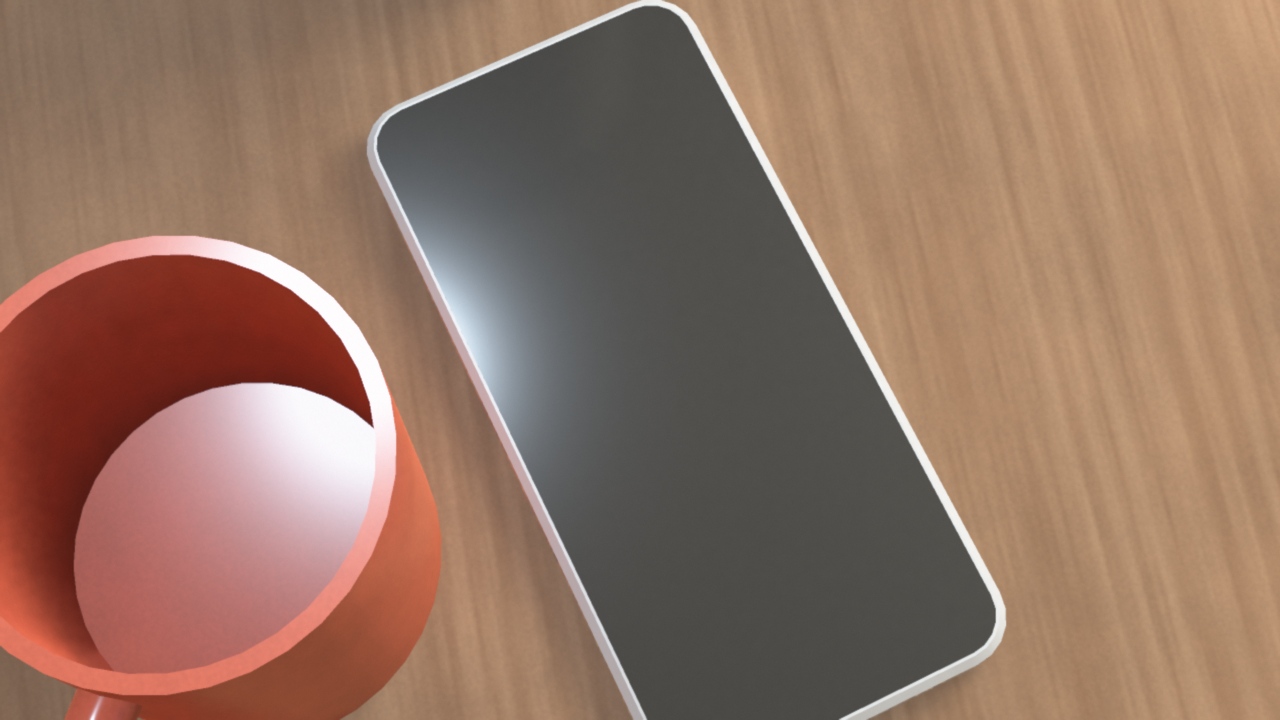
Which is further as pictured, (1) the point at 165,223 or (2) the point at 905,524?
(1) the point at 165,223

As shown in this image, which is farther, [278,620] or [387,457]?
[278,620]

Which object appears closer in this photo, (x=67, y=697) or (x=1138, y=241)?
(x=67, y=697)

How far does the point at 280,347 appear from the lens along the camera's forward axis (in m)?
0.341

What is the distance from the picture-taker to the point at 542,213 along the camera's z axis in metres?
0.373

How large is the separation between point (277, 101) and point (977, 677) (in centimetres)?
17.2

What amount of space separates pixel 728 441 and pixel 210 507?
9.5 cm

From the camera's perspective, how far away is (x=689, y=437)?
1.186 ft

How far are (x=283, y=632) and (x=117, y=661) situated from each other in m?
0.083

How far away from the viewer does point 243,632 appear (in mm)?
355

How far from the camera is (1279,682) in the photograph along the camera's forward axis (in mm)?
358

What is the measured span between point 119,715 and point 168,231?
11.9 centimetres

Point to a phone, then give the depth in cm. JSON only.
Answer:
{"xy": [681, 383], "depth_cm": 36.4}

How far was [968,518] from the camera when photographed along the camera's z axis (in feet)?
1.201

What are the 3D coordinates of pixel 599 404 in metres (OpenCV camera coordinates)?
(-0.007, 0.008, 0.363)

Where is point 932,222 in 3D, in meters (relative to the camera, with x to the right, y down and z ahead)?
(0.056, -0.026, 0.382)

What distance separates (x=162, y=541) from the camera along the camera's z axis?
359 mm

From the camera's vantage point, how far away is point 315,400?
367 mm
